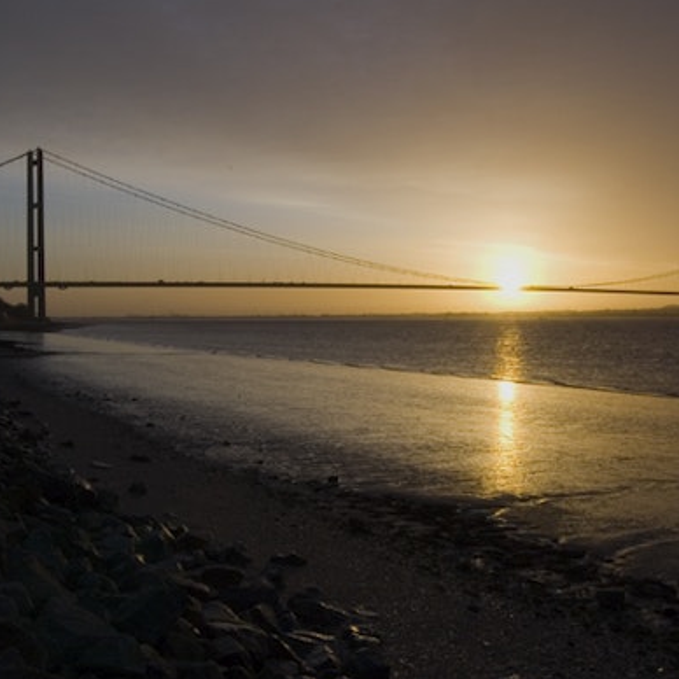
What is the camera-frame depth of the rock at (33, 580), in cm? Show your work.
Opposite edges: (10, 552), (55, 599)
Actual span parallel to the image plane ≈ 27.4 cm
Span in the image = √((55 - 10)² + (599 - 552)²) = 65 px
Focal length ≈ 920 px
Depth = focal length × actual span / span in the image = 920 × 27.4 / 65 = 387.8 cm
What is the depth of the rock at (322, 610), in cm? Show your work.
Opposite edges: (293, 594), (340, 627)
Actual span parallel to the image plane ≈ 31.1 cm
Span in the image = √((340 - 293)² + (627 - 594)²) = 57 px
Depth = focal length × actual span / span in the image = 920 × 31.1 / 57 = 502.0 cm
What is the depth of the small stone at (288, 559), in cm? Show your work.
Opposite edges: (268, 559), (307, 559)
Actual span parallel to the image plane ≈ 26.1 cm
Span in the image = 307 - 268 = 39 px
Depth = focal length × actual span / span in the image = 920 × 26.1 / 39 = 615.7 cm
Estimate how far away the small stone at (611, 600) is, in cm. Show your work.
Opposite edges: (595, 598), (627, 598)
Actual span parallel to the image plane ≈ 19.2 cm
Span in the image = 627 - 595 = 32 px
Depth = focal length × actual span / span in the image = 920 × 19.2 / 32 = 552.0 cm
